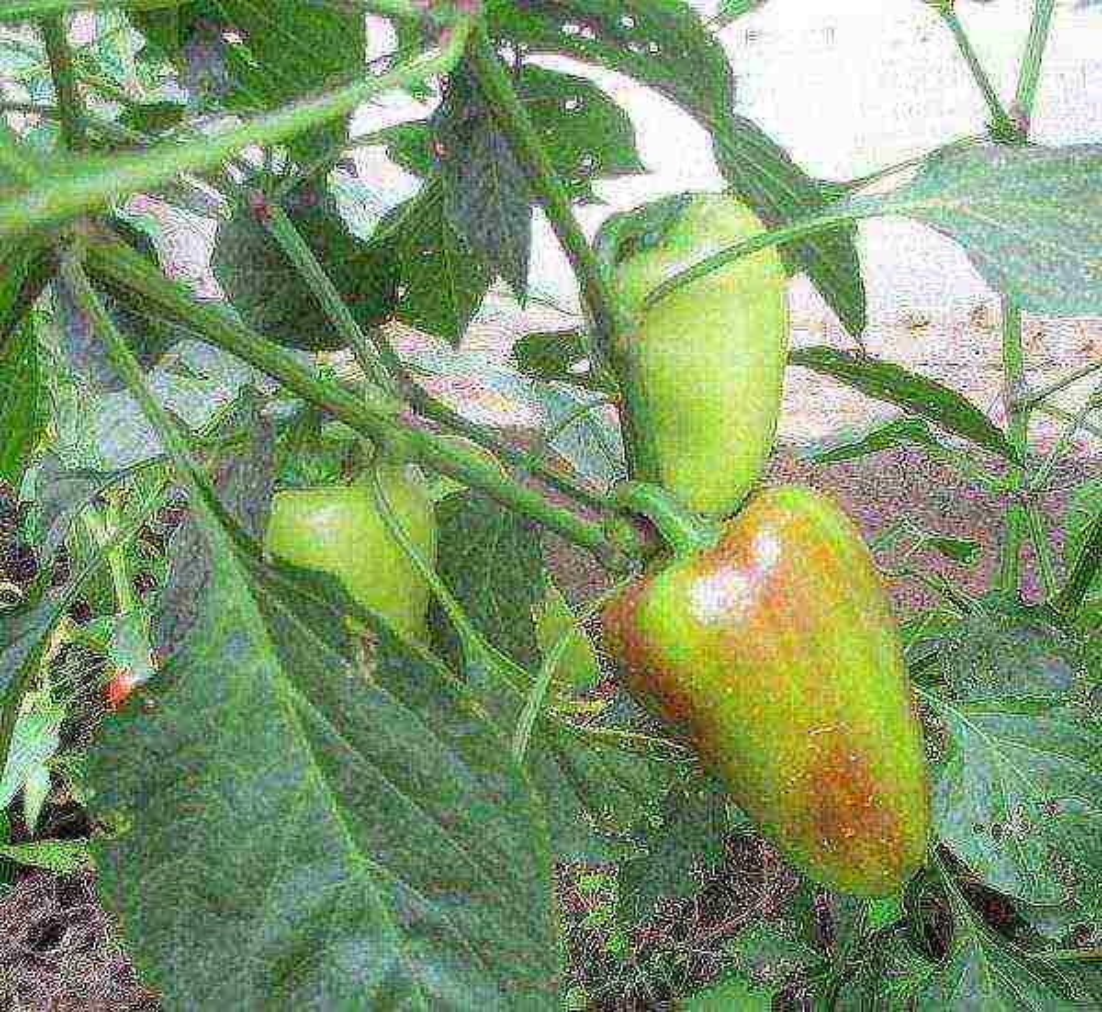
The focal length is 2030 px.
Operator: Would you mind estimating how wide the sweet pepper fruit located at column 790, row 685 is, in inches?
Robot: 2 inches.
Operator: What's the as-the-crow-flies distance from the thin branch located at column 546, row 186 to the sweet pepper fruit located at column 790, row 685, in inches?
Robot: 5 inches.
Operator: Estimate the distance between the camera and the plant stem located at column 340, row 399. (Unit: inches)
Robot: 19 inches.
